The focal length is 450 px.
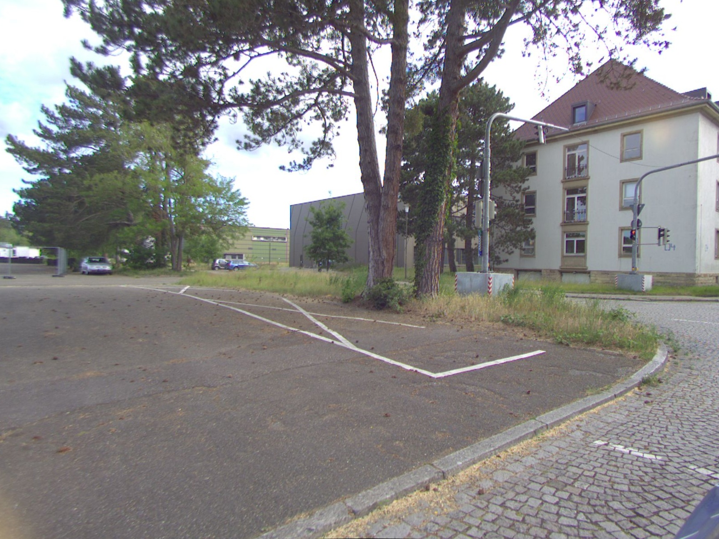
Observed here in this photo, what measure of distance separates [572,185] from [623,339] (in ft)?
106

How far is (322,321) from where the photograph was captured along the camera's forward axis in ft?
31.0

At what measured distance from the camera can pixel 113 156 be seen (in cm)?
4019

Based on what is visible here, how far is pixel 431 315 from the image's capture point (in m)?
10.4

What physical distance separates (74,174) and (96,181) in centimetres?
938

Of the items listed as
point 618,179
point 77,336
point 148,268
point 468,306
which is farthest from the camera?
point 148,268

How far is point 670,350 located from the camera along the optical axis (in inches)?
284

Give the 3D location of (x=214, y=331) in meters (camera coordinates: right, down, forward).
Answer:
(-2.60, 1.07, 8.12)

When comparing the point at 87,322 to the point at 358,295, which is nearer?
the point at 87,322

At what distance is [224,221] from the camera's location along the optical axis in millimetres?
37583

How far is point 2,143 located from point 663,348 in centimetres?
4623

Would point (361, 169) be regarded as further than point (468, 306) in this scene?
Yes

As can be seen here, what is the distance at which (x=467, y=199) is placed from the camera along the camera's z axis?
3533 cm

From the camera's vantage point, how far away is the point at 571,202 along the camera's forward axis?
38.0m

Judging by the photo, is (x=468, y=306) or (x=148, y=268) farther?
(x=148, y=268)

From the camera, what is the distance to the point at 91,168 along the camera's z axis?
125 ft

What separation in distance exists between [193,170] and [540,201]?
97.6ft

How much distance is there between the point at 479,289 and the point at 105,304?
968cm

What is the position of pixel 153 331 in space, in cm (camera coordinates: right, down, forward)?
(-360, 104, 791)

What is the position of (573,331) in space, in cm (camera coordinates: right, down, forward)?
(394, 110, 809)

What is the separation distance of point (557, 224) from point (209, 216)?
28890mm

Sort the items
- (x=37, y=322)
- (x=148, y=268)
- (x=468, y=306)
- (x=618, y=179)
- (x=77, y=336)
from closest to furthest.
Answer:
(x=77, y=336)
(x=37, y=322)
(x=468, y=306)
(x=618, y=179)
(x=148, y=268)

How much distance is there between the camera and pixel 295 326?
29.1ft
